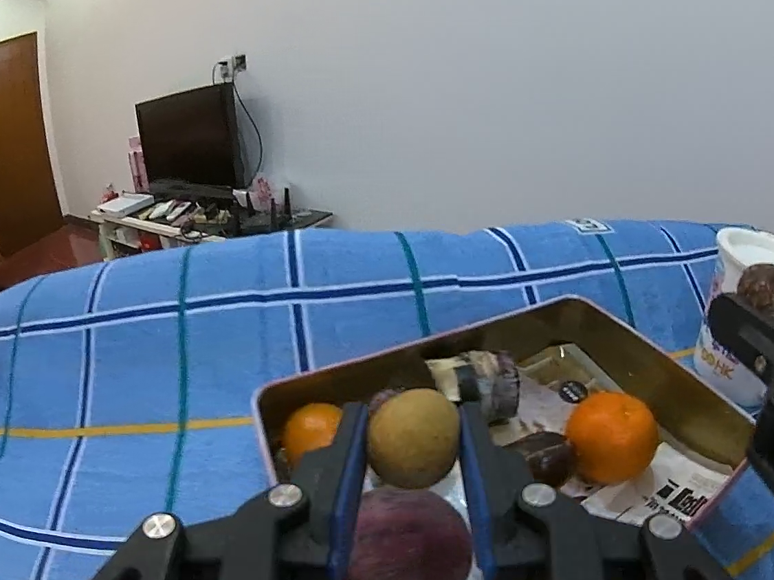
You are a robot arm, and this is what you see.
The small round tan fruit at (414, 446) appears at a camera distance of 10.2cm.
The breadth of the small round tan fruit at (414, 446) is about 2.4cm.
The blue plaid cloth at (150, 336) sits 23.8cm from the camera.
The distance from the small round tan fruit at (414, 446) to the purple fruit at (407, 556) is 4.5cm.
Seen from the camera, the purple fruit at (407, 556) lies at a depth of 11.6cm.
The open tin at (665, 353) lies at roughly 19.7cm from the camera.
